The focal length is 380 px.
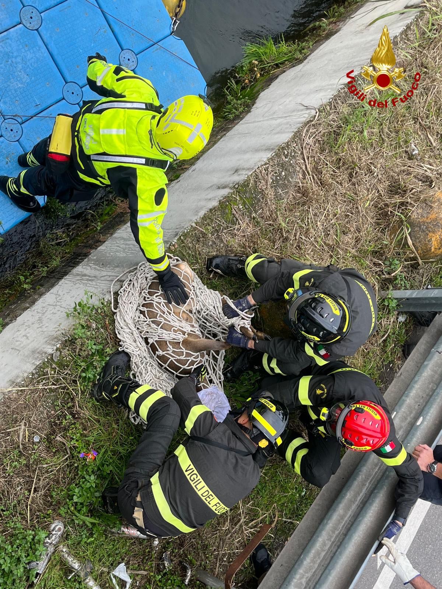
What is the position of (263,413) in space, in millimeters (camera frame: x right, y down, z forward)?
(298, 826, 2619)

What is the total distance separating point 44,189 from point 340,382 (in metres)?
2.71

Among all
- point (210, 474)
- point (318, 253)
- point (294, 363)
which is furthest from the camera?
point (318, 253)

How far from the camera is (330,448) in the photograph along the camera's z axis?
3.02 meters

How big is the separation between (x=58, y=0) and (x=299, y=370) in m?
3.70

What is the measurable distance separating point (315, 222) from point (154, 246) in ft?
6.43

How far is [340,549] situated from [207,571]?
1.13 m

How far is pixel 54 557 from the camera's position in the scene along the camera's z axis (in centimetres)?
263

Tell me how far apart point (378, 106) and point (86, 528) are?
4652 millimetres

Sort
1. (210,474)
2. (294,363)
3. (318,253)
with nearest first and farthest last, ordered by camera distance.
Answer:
(210,474)
(294,363)
(318,253)

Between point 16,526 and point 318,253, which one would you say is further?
point 318,253

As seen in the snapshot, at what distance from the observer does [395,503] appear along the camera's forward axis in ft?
10.4

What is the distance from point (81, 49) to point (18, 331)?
8.27ft

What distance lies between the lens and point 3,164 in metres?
3.18

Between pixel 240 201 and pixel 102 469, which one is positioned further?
pixel 240 201

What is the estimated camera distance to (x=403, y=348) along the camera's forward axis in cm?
421

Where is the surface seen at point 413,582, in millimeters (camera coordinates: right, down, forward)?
(1516, 2278, 2975)

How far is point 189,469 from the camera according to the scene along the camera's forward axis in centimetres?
249

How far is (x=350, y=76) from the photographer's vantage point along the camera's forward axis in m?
3.71

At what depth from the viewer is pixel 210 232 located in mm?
3324

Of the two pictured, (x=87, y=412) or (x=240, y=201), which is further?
(x=240, y=201)

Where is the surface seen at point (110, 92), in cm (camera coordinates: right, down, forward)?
(-74, -136, 253)

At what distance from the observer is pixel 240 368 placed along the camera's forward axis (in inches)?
134
